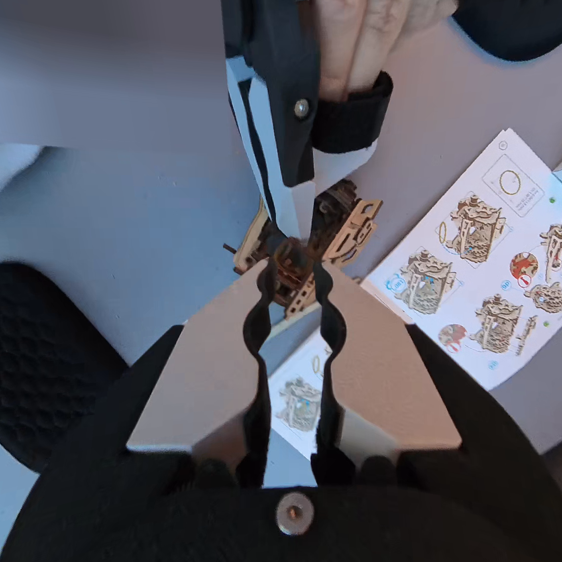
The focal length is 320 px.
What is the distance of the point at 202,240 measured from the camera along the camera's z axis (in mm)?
268

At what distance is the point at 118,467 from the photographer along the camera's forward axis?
62mm

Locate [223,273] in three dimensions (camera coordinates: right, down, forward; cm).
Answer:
(-4.6, -0.7, 27.0)

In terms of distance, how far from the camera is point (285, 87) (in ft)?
0.340

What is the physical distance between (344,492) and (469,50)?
30.0cm

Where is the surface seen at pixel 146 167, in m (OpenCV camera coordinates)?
(-0.105, -0.090, 0.266)

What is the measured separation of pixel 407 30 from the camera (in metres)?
0.126

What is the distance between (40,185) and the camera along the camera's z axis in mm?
276

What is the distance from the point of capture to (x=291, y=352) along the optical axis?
272 millimetres

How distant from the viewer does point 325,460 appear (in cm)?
27.2

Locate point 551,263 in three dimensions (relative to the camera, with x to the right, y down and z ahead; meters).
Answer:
(0.212, -0.014, 0.237)

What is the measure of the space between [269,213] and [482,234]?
17.0 cm

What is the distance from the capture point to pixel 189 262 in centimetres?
27.1

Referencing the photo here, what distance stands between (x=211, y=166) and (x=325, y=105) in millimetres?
158

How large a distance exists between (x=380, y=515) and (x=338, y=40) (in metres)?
0.130

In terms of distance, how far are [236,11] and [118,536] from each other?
5.17 inches

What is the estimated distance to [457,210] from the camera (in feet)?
0.786

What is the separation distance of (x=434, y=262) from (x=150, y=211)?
230mm
